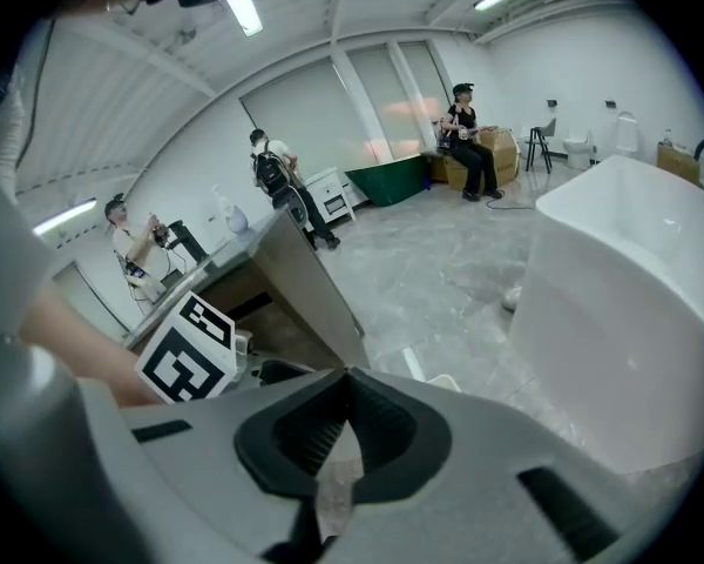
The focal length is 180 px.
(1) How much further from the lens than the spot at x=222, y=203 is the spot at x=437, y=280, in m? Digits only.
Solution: 0.59
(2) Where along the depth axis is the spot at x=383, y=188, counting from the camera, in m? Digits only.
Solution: 2.26
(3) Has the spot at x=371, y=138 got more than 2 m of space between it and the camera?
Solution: yes
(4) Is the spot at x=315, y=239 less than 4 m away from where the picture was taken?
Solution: yes
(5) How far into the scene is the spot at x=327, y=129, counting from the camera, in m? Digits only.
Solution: 2.29
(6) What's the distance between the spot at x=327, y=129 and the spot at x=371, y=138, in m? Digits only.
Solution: 0.71
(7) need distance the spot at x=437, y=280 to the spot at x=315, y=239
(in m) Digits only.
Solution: 1.96
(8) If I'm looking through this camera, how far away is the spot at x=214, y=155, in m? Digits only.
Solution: 2.03
